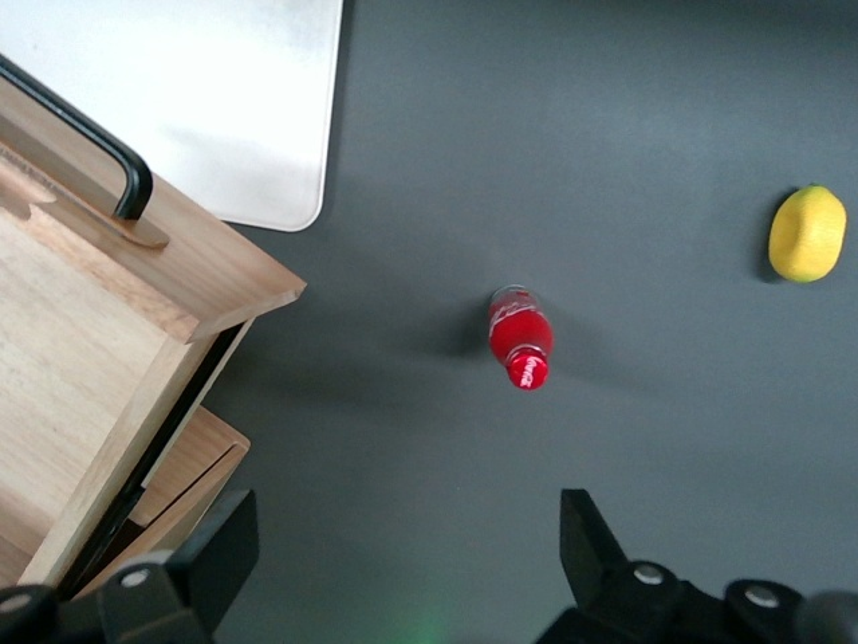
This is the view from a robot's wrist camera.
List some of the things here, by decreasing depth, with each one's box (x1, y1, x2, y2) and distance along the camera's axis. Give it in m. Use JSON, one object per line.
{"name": "white tray", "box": [0, 0, 342, 231], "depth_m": 0.510}
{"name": "yellow lemon", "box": [768, 184, 847, 282], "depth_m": 0.445}
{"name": "red bottle", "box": [489, 286, 554, 390], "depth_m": 0.395}
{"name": "wooden drawer cabinet", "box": [0, 79, 304, 586], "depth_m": 0.354}

